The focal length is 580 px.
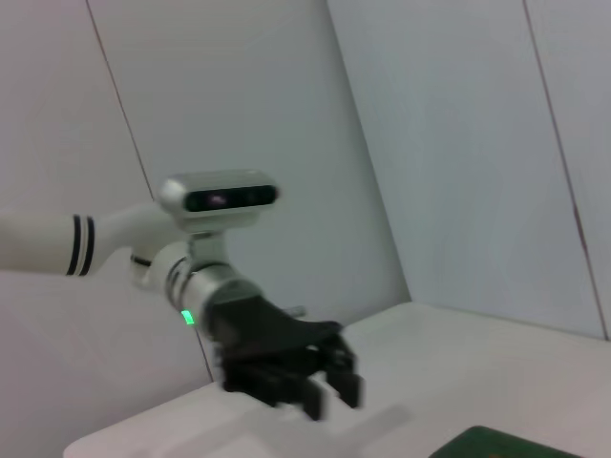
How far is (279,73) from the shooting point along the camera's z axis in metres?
0.964

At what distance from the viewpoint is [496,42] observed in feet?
2.246

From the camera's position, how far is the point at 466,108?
0.768m

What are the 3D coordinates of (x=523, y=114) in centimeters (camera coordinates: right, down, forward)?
(24.8, -13.7, 68.3)

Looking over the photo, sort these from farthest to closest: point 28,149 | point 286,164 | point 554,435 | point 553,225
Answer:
point 286,164, point 28,149, point 553,225, point 554,435

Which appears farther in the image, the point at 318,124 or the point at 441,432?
the point at 318,124

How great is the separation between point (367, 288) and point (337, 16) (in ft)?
1.566

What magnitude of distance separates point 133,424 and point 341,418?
33.0cm

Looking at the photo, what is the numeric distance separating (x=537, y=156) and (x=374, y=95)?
347 mm

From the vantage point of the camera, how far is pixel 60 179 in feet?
2.760

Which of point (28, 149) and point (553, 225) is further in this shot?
point (28, 149)

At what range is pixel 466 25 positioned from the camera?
28.32 inches

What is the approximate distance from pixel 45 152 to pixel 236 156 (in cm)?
28.0

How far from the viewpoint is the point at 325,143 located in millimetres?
1006

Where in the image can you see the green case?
(496,444)

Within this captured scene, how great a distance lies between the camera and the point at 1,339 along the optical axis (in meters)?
0.823

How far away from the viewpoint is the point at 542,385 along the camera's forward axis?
0.618m

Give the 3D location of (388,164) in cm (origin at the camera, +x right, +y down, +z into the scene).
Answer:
(13.1, -11.4, 99.0)
